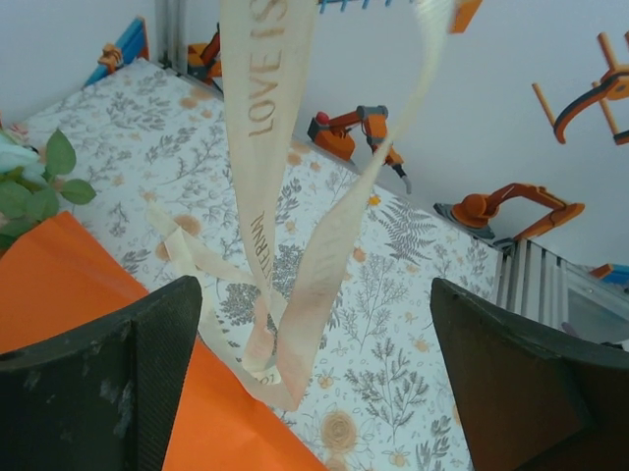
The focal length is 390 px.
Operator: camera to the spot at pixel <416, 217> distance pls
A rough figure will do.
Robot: 25 in
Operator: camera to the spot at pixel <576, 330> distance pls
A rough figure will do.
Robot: 23 in
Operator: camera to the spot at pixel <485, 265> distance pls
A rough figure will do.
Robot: 24 in
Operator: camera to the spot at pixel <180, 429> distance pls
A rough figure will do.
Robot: 12 in
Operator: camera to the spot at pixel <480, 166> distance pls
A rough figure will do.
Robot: 25 in
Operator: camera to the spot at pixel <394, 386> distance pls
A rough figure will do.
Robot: 18 in
